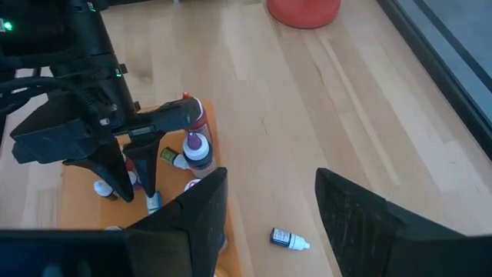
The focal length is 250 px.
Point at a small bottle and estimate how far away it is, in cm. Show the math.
Position in the image: (284, 238)
Endpoints: (270, 234), (309, 246)
Apparent span = √((309 - 270)² + (246 - 234)²) = 41 px
Real span ≈ 5.1 cm
Distance from the camera = focal length × real span / apparent span = 250 × 5.1 / 41 = 31.1 cm
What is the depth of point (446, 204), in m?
0.34
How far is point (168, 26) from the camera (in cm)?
47.9
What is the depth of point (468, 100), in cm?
39.9
